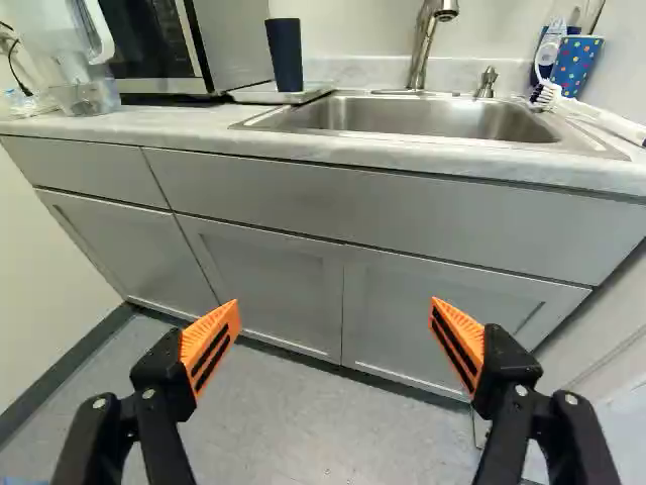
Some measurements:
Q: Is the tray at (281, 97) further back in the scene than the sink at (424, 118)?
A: No
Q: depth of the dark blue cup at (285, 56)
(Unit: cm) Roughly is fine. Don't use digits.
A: Fifty-six centimetres
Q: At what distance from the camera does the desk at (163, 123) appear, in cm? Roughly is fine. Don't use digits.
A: Forty-nine centimetres
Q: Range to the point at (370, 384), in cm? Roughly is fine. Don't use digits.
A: Eighty-six centimetres
